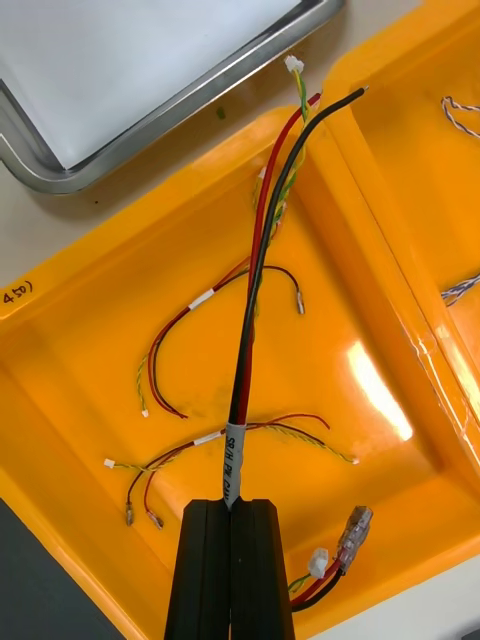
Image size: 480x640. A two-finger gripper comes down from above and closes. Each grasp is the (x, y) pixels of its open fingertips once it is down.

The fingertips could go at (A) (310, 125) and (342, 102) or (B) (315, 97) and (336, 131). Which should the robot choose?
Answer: B

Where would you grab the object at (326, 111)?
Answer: [[313, 92], [340, 134]]

